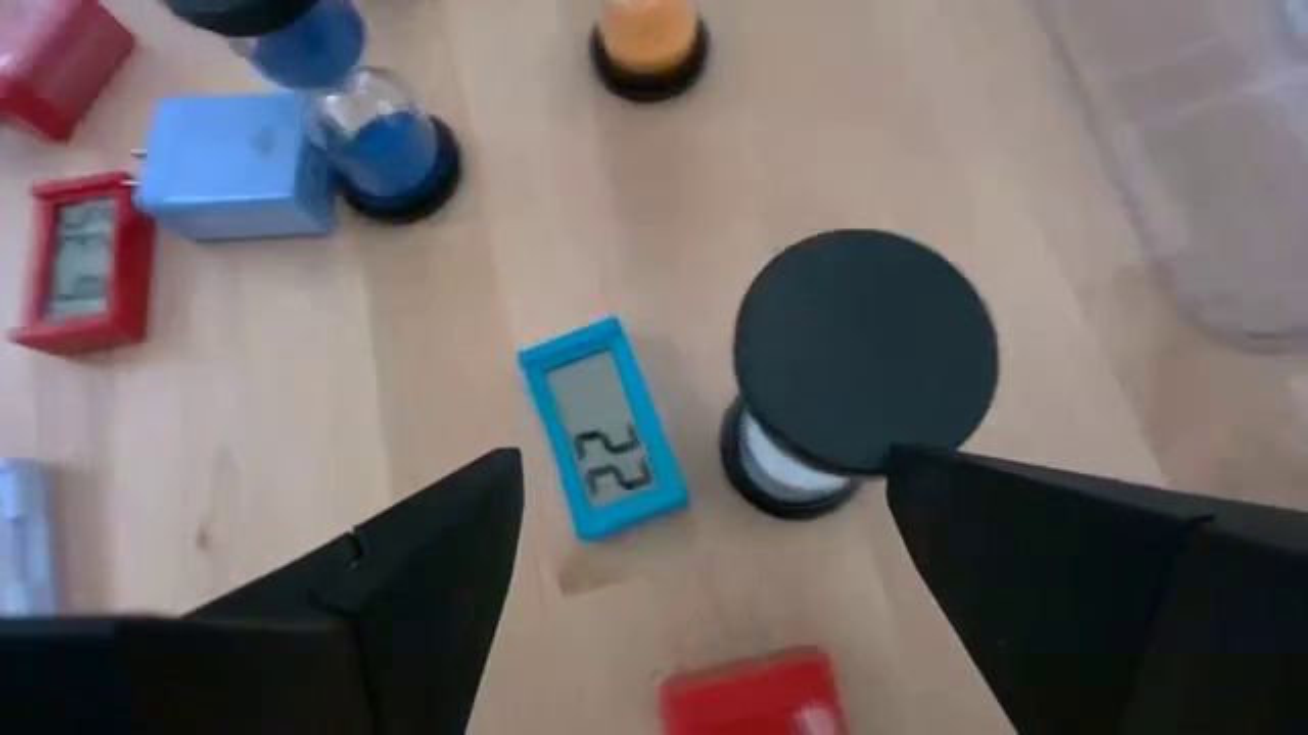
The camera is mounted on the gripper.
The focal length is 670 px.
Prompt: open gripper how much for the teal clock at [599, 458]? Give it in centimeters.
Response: 3.5 centimeters.

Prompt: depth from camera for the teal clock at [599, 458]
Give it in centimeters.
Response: 20.2 centimeters.

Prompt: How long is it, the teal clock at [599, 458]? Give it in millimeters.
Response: 62 millimeters.

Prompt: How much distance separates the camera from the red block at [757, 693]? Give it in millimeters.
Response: 168 millimeters.

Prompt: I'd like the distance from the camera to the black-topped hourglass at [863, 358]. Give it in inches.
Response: 4.6 inches.

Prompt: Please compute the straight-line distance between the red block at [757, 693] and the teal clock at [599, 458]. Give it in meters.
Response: 0.077 meters.

